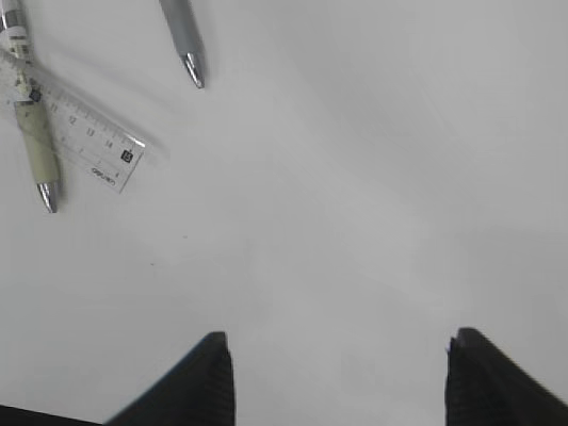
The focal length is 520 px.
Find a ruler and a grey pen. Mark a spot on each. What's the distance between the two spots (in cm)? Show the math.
Ruler: at (88, 143), depth ≈ 25.0 cm
Grey pen: at (185, 45), depth ≈ 24.5 cm
Difference in the image plane ≈ 6.5 cm
Depth difference = 25.0 - 24.5 = 0.5 cm
Straight-line distance = √(difference in the image plane² + depth difference²) = √(6.5² + 0.5²) = 6.5 cm
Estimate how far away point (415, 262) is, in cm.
28.9
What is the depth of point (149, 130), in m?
0.265
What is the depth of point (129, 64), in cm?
25.6
